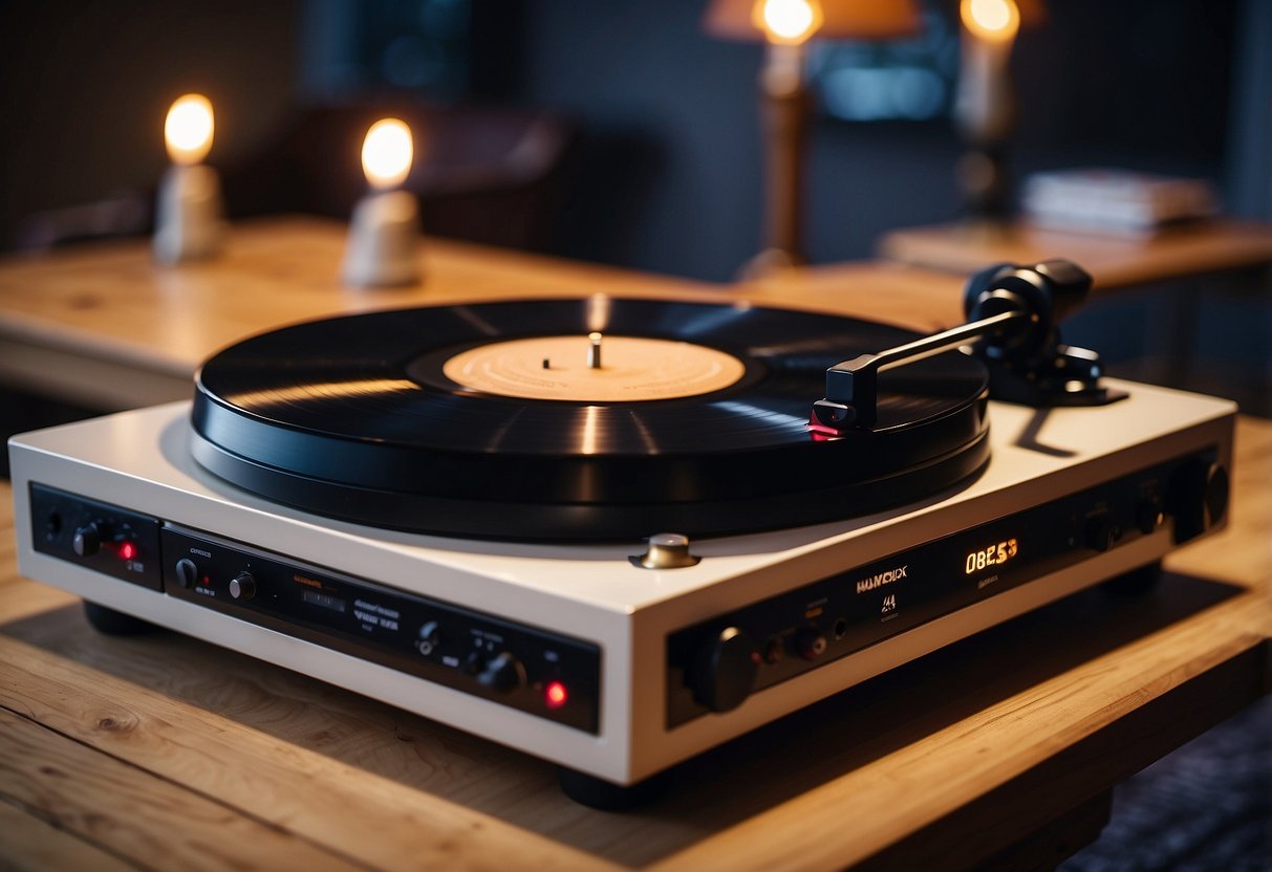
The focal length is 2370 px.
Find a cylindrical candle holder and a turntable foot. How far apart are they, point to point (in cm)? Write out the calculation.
Cylindrical candle holder: pixel (189, 215), depth ~ 175.6 cm
Turntable foot: pixel (608, 789), depth ~ 86.3 cm
Offset in the image plane ~ 43.5 cm
Depth offset = 175.6 - 86.3 = 89.3 cm
Distance = sqrt(offset in the image plane**2 + depth offset**2) = sqrt(43.5**2 + 89.3**2) = 99.3 cm
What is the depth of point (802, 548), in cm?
86.2
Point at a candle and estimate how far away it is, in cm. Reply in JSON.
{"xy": [384, 213], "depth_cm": 162.5}
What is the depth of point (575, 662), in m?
0.820
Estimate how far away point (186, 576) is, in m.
0.942
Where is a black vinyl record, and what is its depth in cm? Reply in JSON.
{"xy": [580, 452], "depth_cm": 86.2}
